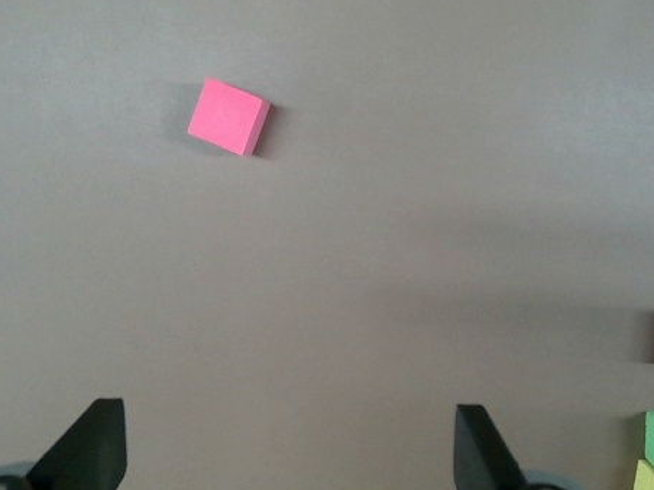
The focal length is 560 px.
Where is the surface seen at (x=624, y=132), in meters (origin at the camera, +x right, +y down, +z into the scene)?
(0.323, -0.123, 0.601)

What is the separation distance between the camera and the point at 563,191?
61.3 centimetres

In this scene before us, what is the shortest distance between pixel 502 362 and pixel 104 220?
47.9 cm

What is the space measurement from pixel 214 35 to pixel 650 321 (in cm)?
58.1

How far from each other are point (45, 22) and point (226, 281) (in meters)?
0.341

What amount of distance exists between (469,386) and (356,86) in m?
0.364

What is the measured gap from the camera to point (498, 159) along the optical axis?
23.93 inches

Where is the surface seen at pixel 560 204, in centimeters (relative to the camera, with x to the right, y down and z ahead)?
(25.8, -4.5, 61.5)

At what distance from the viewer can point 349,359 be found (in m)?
0.650

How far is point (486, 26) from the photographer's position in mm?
584

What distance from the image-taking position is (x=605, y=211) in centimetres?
61.6

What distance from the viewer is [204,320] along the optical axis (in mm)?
644

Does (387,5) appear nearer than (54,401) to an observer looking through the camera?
Yes

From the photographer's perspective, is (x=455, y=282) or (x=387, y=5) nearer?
(x=387, y=5)

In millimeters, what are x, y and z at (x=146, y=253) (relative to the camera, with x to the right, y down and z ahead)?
(-203, 9, 631)

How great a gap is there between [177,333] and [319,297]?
6.63 inches

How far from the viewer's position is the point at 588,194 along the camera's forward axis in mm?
613

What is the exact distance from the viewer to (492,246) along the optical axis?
2.049 feet

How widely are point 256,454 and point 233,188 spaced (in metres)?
0.316

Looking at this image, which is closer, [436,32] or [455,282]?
[436,32]

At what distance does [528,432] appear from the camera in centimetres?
66.3
